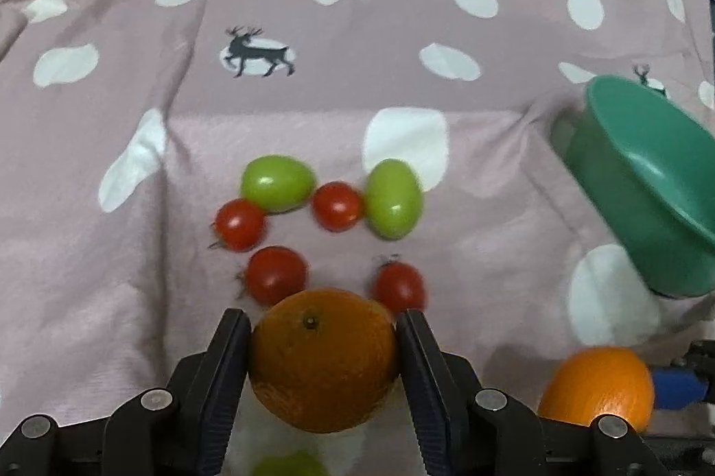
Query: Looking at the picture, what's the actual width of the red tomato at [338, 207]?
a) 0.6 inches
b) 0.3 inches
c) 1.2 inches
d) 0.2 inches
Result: c
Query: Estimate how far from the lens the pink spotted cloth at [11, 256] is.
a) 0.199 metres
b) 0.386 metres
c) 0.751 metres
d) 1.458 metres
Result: a
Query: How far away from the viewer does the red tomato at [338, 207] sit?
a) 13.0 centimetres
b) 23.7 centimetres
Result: b
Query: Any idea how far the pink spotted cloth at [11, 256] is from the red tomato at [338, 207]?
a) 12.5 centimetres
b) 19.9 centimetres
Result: b
